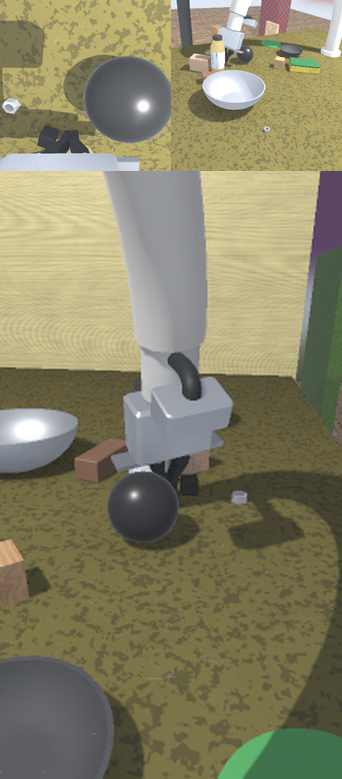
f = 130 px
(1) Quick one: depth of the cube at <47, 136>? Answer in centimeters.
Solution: 15.5 cm.
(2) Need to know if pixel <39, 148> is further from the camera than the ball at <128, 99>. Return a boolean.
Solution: True
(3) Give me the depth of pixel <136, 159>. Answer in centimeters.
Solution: 9.8 cm.
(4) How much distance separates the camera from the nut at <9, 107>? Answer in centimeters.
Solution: 16.2 cm.
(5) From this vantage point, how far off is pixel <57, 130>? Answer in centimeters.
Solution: 16.7 cm.
